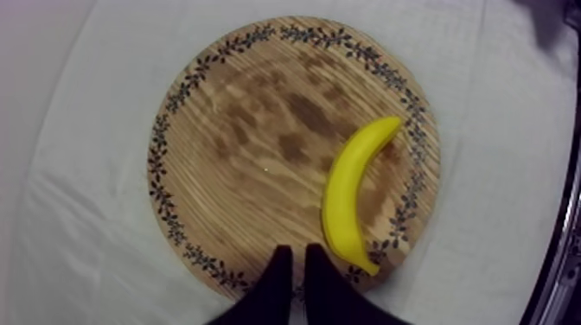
Between the spot at [515, 29] and the spot at [114, 216], the nearer to the camera turns out to be the spot at [515, 29].
Of the spot at [184, 34] and the spot at [435, 269], the one sitting further away is the spot at [184, 34].
The distance from the camera to the spot at [108, 229] is 421 mm.
The real-world distance between the spot at [184, 34] and the spot at [528, 155] is approximately 461 mm.
The photo places the spot at [528, 155] at a depth of 303 mm.
The distance from the spot at [507, 47] to the spot at [515, 29] is 32 mm.
